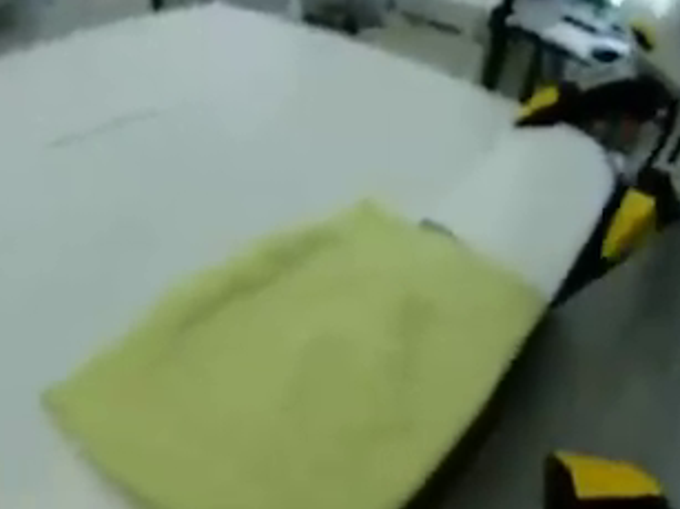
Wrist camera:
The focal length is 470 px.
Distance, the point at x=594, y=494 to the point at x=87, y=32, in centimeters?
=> approx 129 centimeters
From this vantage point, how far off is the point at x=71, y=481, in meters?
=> Depth: 0.23 meters.
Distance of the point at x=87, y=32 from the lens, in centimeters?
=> Its depth is about 98 centimeters.
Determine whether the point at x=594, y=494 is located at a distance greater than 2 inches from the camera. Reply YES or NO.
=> YES.
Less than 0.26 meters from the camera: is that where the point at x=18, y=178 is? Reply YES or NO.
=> NO.
